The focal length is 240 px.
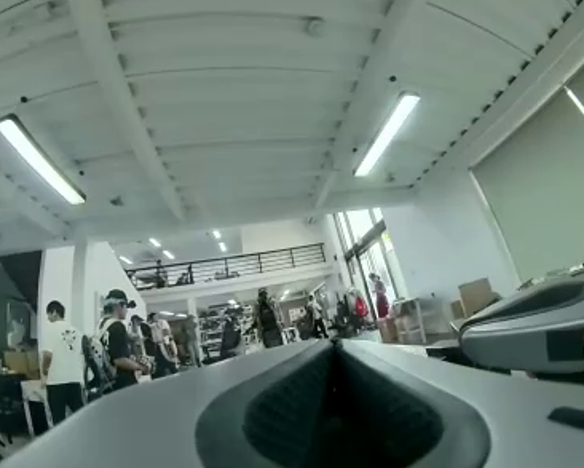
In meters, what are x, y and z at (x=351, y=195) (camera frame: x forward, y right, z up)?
(3.889, 0.988, 0.643)

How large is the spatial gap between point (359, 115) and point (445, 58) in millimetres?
1043

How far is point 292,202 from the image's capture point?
3752 millimetres

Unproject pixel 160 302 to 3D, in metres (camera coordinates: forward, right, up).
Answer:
(5.158, -2.976, -1.529)

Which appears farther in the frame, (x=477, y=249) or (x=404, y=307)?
(x=404, y=307)

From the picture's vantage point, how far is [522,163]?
2.231 metres

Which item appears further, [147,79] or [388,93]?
[388,93]

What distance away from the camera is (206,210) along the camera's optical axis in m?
3.539

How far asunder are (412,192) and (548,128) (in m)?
2.534

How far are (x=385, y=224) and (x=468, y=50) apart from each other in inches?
148.02

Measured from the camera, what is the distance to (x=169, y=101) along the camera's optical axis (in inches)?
72.25

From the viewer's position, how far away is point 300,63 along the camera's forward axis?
1.699 metres

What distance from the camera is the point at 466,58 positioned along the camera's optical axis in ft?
5.346

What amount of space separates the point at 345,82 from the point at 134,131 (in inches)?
74.85

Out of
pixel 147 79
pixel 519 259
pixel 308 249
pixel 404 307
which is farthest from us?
pixel 308 249

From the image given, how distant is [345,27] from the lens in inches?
56.12

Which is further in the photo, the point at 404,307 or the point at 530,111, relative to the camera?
the point at 404,307

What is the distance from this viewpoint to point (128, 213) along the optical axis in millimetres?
3282

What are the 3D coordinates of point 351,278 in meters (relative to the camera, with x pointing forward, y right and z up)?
(4.953, 1.251, -0.962)

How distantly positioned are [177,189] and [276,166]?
4.300 ft

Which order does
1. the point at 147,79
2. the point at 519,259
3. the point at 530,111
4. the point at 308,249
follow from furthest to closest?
the point at 308,249
the point at 519,259
the point at 530,111
the point at 147,79

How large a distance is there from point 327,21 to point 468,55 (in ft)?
4.809

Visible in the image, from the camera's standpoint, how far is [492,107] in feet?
7.299
